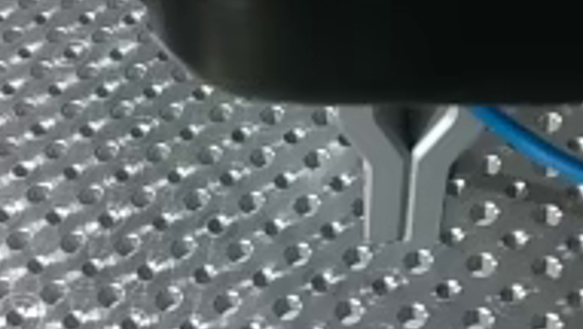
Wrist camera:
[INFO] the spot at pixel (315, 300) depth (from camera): 29.5 cm
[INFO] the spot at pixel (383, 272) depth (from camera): 29.7 cm
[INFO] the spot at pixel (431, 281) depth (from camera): 29.1 cm
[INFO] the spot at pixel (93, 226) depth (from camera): 32.9 cm
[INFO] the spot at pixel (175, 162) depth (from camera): 34.0 cm
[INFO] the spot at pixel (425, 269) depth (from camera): 29.6 cm
